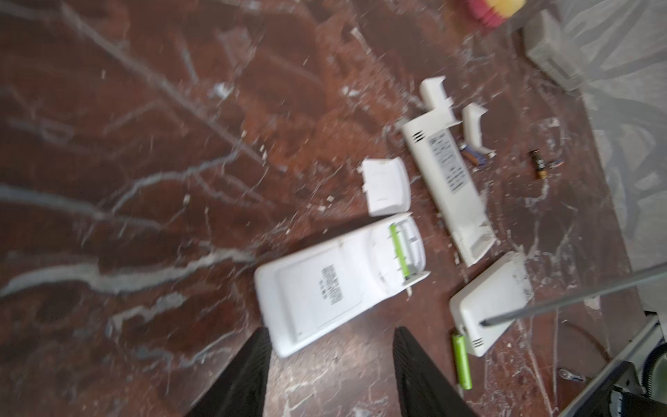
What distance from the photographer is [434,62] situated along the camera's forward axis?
29.2 centimetres

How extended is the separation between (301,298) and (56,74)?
18.6cm

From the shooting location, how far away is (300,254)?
161mm

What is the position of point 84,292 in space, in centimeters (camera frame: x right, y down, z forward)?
(-12.9, 4.1, 12.1)

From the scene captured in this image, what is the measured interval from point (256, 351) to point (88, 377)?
110 mm

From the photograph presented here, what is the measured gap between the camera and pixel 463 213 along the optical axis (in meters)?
0.241

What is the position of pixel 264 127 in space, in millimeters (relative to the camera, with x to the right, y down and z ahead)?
(-52, -58, 180)

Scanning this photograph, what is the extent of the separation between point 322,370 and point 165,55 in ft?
0.759

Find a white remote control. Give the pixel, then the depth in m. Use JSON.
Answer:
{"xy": [325, 288], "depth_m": 0.162}

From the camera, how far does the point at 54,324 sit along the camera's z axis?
0.115m

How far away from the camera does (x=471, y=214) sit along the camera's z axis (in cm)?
24.6

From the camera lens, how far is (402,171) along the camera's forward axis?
0.225 meters

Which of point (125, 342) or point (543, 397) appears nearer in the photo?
point (125, 342)

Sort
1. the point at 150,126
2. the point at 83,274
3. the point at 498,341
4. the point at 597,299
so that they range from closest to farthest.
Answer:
the point at 83,274 → the point at 150,126 → the point at 498,341 → the point at 597,299

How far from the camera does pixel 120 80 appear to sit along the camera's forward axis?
144 millimetres

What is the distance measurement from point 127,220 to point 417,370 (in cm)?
16.2

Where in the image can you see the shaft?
(577, 300)

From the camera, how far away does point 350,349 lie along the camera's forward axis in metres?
0.180

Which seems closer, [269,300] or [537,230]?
[269,300]
